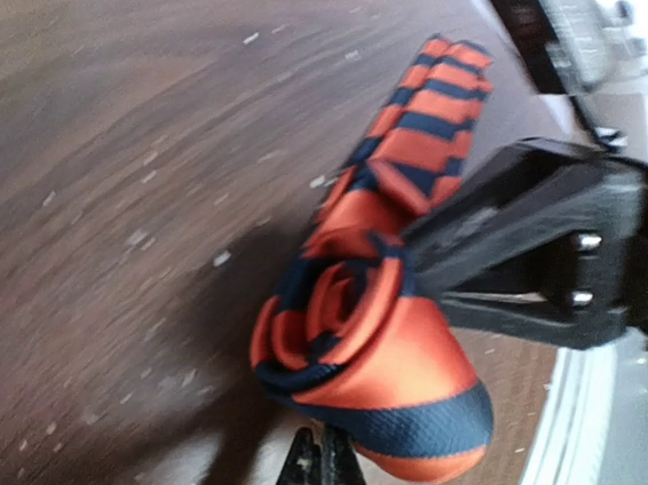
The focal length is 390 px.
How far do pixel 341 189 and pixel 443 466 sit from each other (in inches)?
4.34

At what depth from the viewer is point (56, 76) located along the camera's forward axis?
10.2 cm

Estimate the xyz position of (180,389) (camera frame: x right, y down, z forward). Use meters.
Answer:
(-0.040, 0.041, 0.098)

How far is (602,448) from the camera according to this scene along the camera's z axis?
0.25 metres

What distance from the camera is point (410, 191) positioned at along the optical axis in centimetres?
16.3

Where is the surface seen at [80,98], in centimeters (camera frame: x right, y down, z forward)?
(-8.2, -4.9, 10.6)

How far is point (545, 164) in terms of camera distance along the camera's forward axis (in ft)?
0.43

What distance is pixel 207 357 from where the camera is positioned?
0.348 ft

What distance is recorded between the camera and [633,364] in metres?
0.37

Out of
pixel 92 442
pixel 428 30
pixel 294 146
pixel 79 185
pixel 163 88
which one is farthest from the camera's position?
pixel 428 30

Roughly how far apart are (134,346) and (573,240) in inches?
5.31

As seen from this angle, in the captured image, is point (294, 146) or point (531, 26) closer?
point (531, 26)

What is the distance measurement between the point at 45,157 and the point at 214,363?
0.08 m

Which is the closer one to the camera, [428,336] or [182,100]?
[428,336]

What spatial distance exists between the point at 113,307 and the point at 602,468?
0.39 m

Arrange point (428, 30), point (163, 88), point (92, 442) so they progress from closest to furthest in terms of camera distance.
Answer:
1. point (92, 442)
2. point (163, 88)
3. point (428, 30)

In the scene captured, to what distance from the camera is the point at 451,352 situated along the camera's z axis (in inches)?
3.52

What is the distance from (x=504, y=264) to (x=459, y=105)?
140mm

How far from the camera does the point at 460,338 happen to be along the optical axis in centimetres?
17.6

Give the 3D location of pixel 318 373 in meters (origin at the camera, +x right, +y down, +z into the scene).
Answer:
(-0.001, 0.030, 0.085)

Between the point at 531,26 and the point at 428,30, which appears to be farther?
the point at 428,30

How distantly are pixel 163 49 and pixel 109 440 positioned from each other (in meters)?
0.14

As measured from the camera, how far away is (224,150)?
13.3cm
